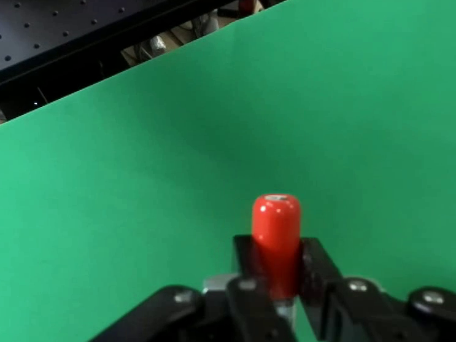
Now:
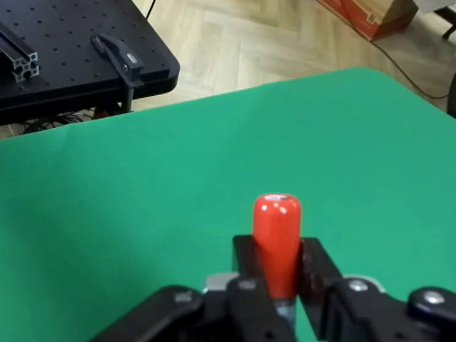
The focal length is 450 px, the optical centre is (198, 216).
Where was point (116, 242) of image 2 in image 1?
[307, 154]
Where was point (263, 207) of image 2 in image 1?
moved
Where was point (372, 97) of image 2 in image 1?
out of view
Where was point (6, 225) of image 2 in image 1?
[194, 147]
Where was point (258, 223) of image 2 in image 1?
moved
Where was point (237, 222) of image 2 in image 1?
[440, 117]
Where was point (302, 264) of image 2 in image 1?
on the gripper
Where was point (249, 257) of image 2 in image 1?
on the gripper
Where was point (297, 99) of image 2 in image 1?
out of view
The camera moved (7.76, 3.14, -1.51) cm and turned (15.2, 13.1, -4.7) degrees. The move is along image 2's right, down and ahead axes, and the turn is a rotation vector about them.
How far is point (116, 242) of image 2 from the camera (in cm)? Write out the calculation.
Same point in image 1: (307, 154)
Lens distortion: small
Without the rotation = (307, 154) rotated by (-15.2, -13.1, 4.7) degrees = (201, 279)
Parallax in x = 201 - 116 = 85 px
Pixels from centre = 201 - 198 = 3 px
Depth = (focal length * move right - pixels from centre * move ahead) / parallax = (450 * 7.76 - 3 * (-1.51)) / 85 = (3492 - (-4.53)) / 85 = 3496.53 / 85 = 41.1 cm
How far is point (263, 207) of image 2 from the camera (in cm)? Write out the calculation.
Same point in image 1: it moved, so can't triangulate
Depth: about 15.9 cm
